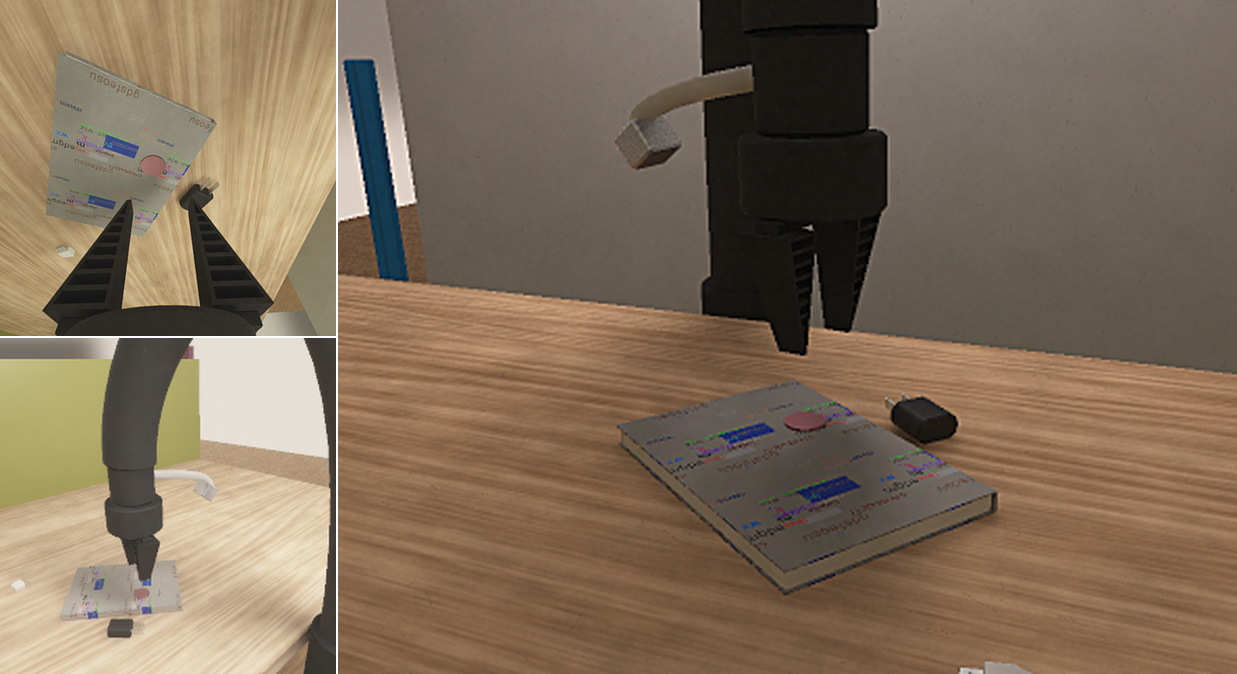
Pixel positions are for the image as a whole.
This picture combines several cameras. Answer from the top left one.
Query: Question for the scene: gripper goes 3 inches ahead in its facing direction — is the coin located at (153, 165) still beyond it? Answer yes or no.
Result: No.
